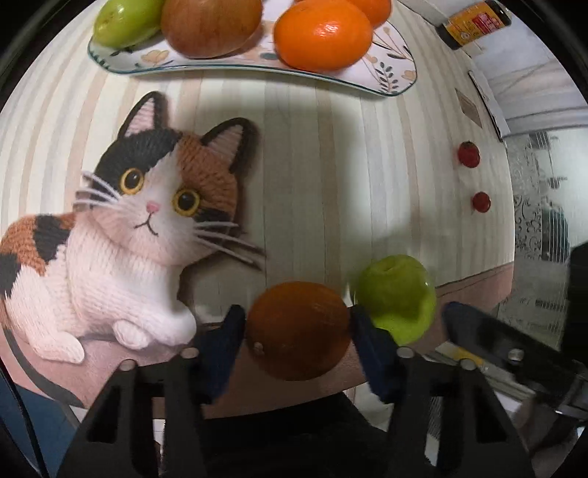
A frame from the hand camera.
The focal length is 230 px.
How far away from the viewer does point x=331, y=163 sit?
Around 14.5 centimetres.

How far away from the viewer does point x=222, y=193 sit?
Around 12.3 centimetres.

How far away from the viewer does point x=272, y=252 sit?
Around 13.6 centimetres.

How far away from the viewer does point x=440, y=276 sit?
Around 19.3 centimetres.

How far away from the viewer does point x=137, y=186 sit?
Around 10.5 centimetres.

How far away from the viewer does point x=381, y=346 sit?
Around 8.0 centimetres.

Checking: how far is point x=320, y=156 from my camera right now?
Close to 14.2 centimetres.

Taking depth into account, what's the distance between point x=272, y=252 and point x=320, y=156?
Best guess: 7.1 centimetres.

